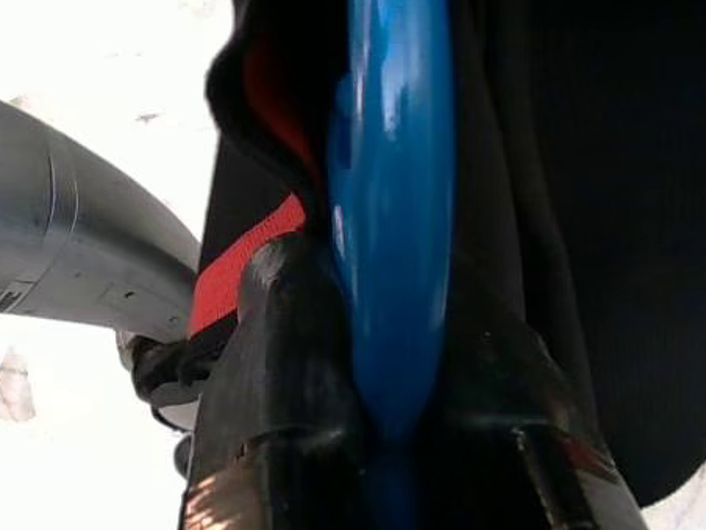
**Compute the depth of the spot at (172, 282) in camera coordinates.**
32.8cm

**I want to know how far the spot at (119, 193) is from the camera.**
29.6cm

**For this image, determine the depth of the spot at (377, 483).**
6.1cm

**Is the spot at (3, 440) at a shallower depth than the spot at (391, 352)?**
nope

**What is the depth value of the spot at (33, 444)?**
83.0cm

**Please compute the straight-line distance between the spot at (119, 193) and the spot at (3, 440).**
72.0cm

